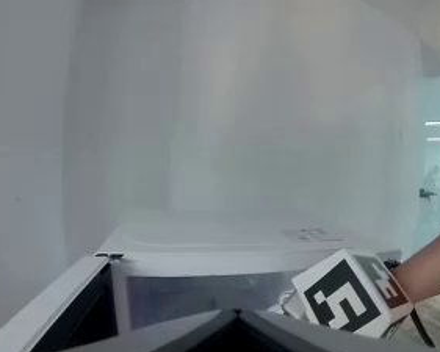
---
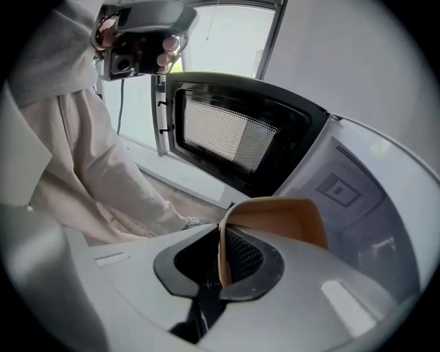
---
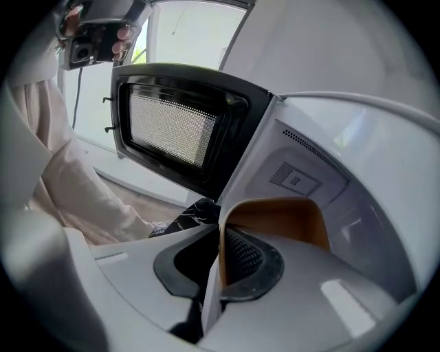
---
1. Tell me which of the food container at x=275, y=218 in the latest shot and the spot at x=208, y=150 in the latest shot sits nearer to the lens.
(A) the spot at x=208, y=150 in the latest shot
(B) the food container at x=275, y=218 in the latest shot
B
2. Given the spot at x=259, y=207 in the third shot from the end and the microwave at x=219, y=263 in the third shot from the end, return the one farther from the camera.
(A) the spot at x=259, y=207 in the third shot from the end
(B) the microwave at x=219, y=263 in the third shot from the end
A
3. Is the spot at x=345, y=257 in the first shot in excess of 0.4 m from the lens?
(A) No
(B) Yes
A
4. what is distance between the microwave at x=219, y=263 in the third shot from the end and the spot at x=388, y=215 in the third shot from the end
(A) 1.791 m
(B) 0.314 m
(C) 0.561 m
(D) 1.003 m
A
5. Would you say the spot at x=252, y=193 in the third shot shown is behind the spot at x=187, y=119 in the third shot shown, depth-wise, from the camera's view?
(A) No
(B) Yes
B
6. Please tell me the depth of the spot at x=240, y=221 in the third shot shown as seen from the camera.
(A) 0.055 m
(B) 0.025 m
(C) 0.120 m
C
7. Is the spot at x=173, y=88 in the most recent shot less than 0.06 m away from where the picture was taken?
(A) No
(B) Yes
A
